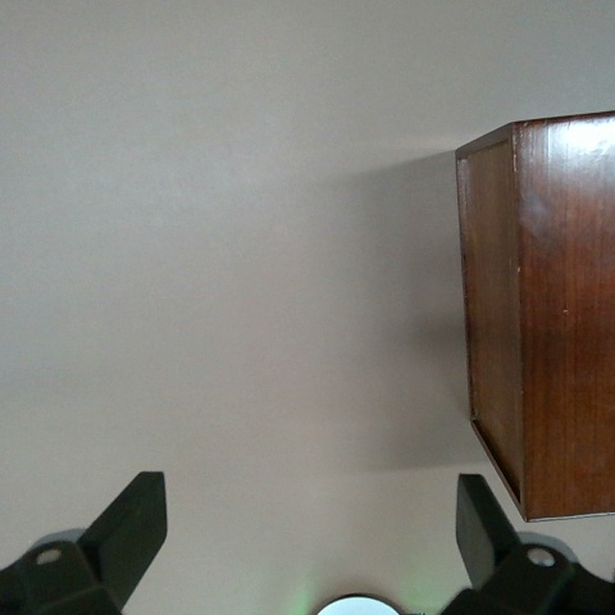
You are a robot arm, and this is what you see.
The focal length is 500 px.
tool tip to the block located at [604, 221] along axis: 235 mm
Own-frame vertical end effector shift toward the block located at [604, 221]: Up
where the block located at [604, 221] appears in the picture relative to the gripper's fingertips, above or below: Above
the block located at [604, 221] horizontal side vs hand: Right
